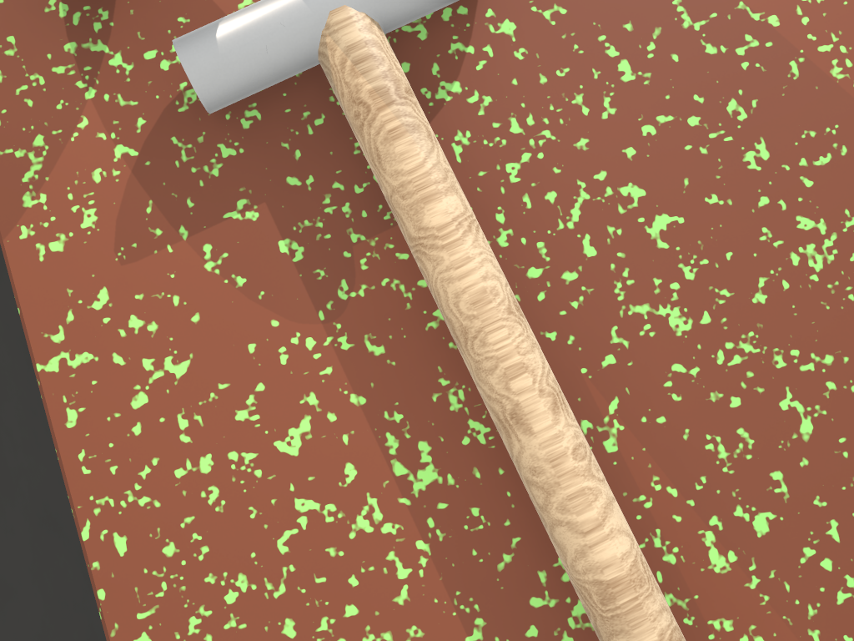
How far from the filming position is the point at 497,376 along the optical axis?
0.897ft

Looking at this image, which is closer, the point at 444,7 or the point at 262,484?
the point at 262,484

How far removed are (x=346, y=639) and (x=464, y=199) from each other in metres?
0.153

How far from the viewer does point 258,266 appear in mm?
303

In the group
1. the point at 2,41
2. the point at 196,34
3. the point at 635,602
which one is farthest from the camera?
the point at 2,41

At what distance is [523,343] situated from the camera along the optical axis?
0.903 feet

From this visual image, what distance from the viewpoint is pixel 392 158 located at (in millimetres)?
282

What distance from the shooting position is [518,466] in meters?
0.277

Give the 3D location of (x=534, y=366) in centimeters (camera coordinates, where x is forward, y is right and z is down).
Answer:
(27.4, 3.4, 1.5)

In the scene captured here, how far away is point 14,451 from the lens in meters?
0.954

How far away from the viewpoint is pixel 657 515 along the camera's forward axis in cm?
29.1

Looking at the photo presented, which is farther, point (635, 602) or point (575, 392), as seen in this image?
point (575, 392)

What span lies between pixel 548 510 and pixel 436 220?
0.326ft

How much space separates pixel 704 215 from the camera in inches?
11.98

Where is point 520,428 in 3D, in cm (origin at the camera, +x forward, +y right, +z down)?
(27.2, 3.0, 3.4)

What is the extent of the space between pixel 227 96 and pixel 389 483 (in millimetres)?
144

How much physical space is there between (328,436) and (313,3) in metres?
0.147

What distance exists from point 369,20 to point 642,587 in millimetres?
205

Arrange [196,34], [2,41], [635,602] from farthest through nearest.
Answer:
[2,41], [196,34], [635,602]

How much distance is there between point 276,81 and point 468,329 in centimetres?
11.1

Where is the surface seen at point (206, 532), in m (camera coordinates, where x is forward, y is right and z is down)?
(0.291, -0.075, 0.072)

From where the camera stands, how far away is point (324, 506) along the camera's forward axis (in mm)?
292
